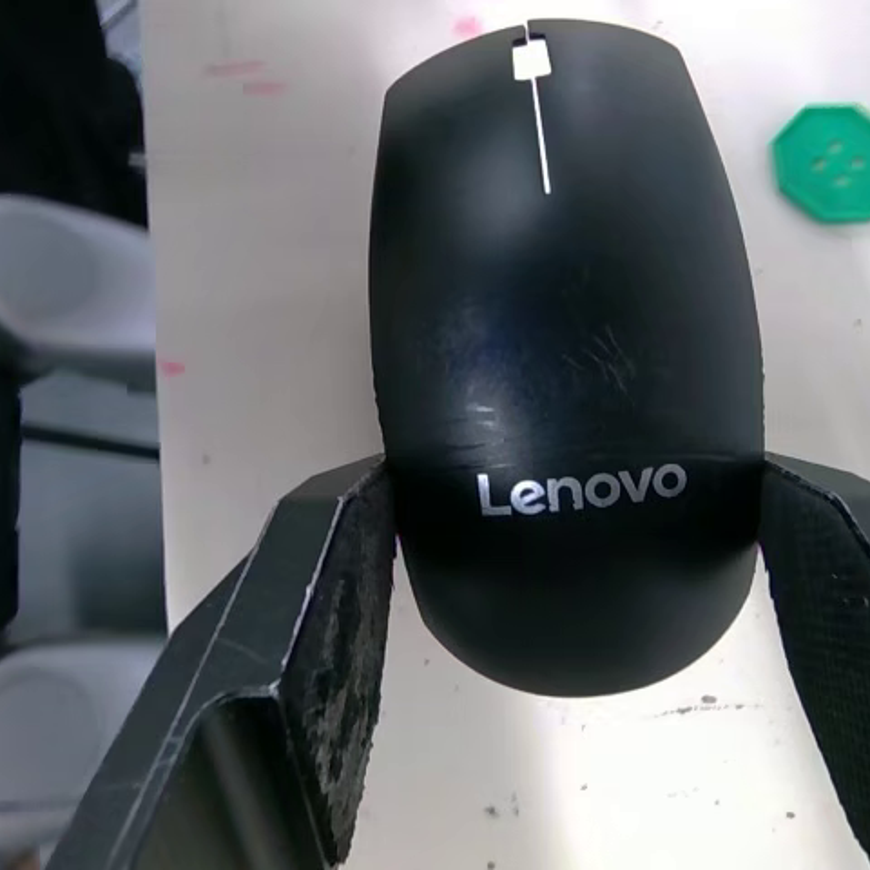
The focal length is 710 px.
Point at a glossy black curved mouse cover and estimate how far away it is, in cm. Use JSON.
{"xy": [566, 348], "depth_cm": 8.8}
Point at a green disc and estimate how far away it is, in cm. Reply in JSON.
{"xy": [836, 154], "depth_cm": 24.5}
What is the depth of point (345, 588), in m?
0.071
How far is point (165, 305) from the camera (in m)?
0.239
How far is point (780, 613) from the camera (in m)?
0.088
